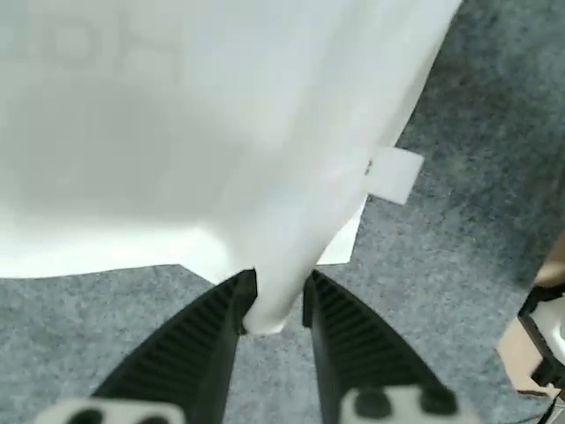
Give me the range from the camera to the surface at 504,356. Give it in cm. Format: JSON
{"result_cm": 23}
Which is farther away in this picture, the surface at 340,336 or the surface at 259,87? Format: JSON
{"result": "surface at 259,87"}
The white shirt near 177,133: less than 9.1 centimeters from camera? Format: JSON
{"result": false}
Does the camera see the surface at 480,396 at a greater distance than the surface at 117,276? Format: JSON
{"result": true}
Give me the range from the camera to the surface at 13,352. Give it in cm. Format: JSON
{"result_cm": 15}
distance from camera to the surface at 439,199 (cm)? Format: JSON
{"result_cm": 17}
